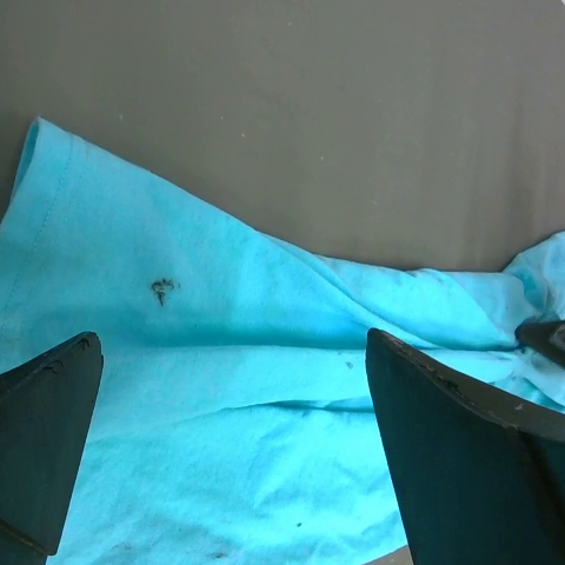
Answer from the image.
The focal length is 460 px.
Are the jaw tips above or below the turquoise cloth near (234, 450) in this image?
above
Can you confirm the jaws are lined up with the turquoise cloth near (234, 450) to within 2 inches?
no
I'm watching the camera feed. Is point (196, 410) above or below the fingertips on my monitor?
below
